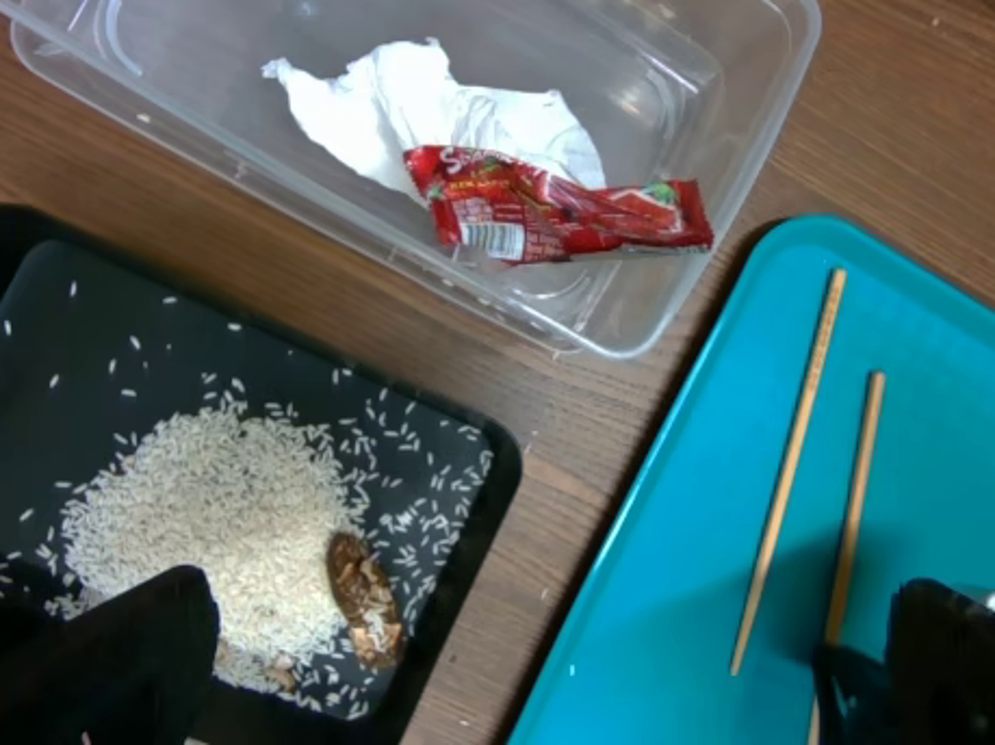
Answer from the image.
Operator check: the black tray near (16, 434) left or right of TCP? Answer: left
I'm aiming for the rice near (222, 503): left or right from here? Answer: left
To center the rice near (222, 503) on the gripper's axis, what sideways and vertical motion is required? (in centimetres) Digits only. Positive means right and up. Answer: -16.5, -14.5
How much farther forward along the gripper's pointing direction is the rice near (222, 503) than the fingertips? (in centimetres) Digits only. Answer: 20.8
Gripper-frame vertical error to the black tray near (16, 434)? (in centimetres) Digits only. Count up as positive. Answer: -10.6
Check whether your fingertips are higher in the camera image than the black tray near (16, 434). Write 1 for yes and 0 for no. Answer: 0
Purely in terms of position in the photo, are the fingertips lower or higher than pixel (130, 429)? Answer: lower
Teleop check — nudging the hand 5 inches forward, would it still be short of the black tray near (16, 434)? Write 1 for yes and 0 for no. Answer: 1
